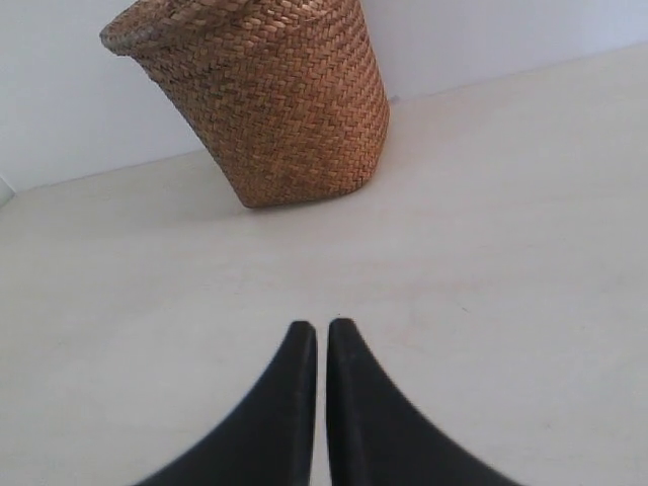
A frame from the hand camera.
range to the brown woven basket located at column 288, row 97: 45.0 centimeters
